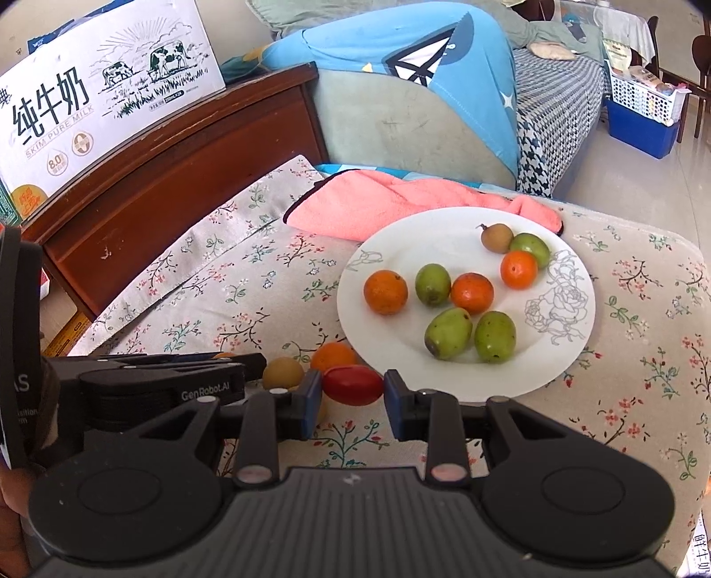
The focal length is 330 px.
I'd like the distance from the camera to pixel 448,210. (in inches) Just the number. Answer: 12.2
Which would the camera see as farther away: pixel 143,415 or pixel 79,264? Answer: pixel 79,264
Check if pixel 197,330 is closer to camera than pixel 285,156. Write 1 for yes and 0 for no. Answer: 1
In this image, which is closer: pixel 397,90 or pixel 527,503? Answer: pixel 527,503
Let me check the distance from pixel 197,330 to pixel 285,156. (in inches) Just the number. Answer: 12.2
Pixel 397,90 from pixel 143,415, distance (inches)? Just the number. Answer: 17.3
